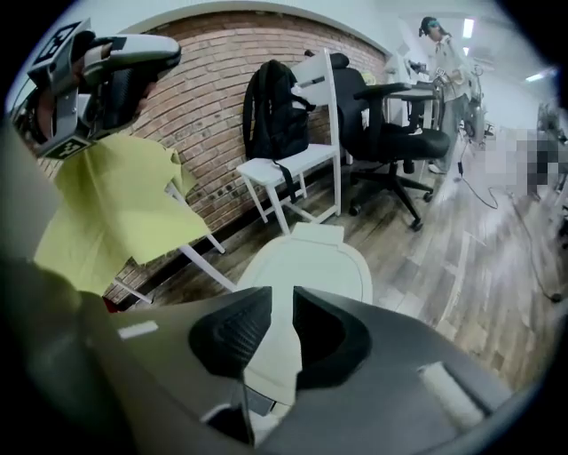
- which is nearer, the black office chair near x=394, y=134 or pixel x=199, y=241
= black office chair near x=394, y=134
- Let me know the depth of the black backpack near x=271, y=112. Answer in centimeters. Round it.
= 52
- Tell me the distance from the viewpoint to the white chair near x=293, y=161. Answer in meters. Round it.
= 0.52
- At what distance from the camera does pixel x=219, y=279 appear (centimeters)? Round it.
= 49
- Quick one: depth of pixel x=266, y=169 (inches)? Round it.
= 20
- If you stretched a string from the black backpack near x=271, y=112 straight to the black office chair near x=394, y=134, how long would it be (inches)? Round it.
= 23
